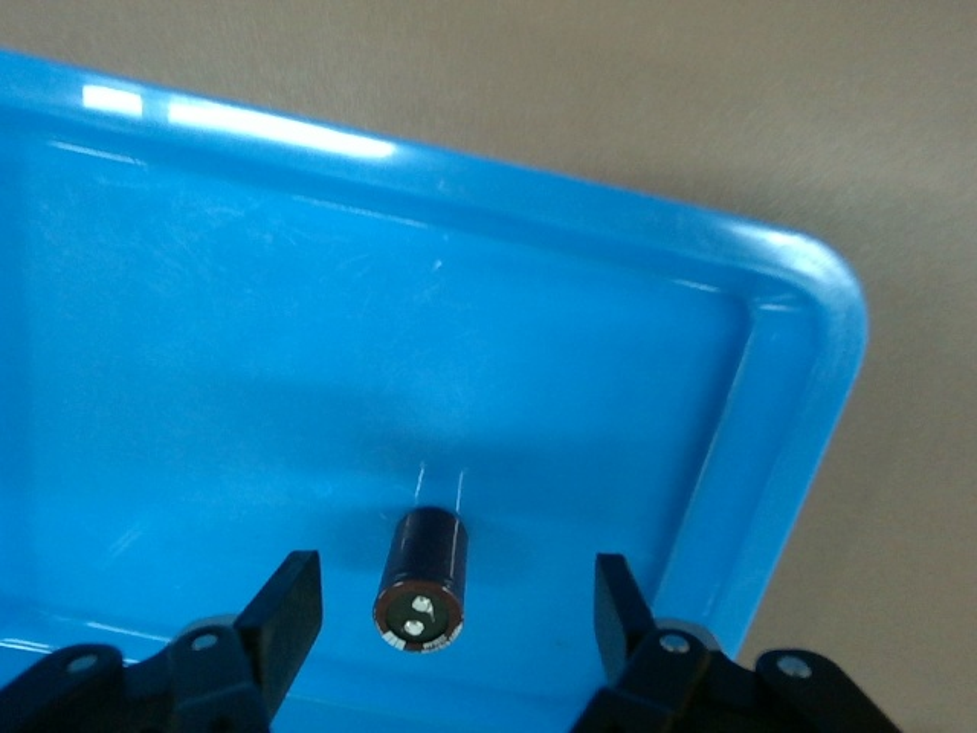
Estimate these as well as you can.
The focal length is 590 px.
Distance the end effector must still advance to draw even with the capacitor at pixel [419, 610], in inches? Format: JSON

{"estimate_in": 0.9}

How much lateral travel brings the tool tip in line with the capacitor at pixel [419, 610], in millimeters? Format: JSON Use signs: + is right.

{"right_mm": -14}

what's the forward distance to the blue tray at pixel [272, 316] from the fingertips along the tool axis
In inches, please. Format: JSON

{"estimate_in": 2.0}

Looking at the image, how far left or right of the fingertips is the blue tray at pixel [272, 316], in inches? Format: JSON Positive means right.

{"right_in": -2.7}

